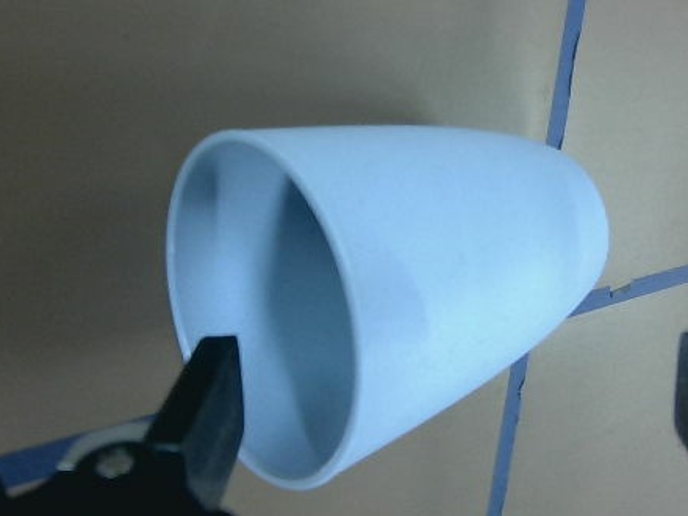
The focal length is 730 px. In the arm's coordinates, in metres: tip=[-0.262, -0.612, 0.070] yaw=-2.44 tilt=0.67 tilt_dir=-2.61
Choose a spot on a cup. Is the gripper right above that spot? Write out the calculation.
Cup: pixel (424, 271)
Going straight down, the gripper lands at: (458, 349)
Offset right in the image ≈ -0.010 m
Offset up in the image ≈ 0.021 m
Image right, in the arm's axes = (cos(yaw), sin(yaw)) = (cos(-2.44), sin(-2.44)) = (-0.764, -0.645)
Image up, in the arm's axes = (-sin(yaw), cos(yaw)) = (0.645, -0.764)
Move = offset right * image right + offset up * image up = -0.010 * (-0.764, -0.645) + 0.021 * (0.645, -0.764) = (0.021, -0.010) m
Goal = tip + move = (-0.262, -0.612) + (0.021, -0.010) = (-0.241, -0.622) m
Length of the move = sqrt(0.021^2 + (-0.010)^2) = 0.023 m
Lined up (within 0.02 m)? 0.023 >= 0.02, so no
